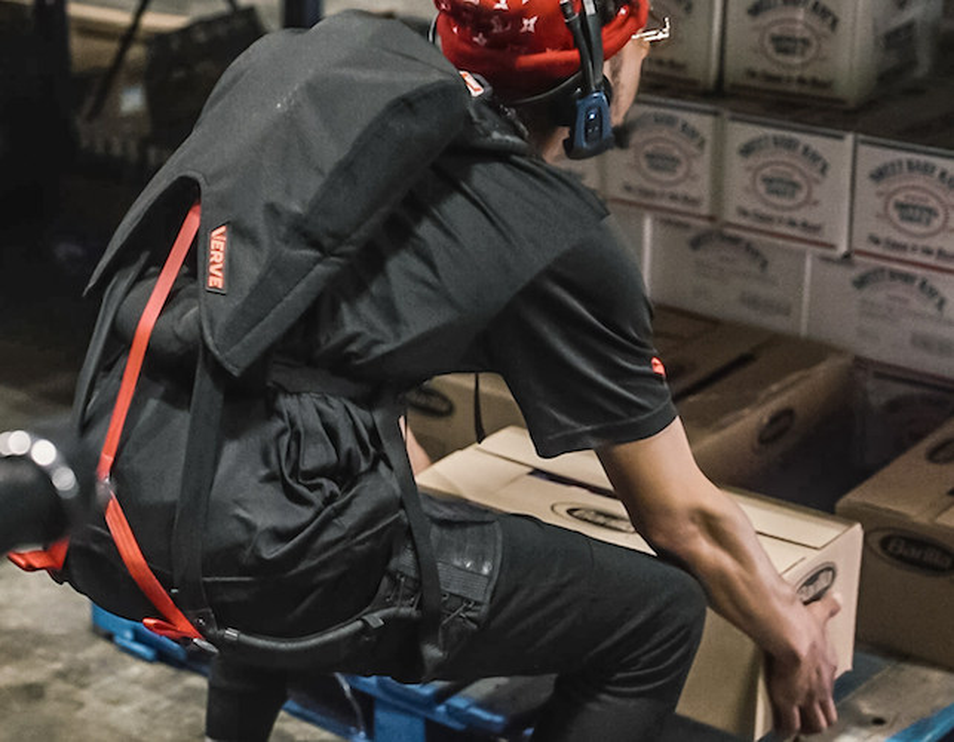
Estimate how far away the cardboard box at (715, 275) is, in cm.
349.8
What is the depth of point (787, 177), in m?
3.18
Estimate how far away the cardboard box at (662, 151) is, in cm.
332.4
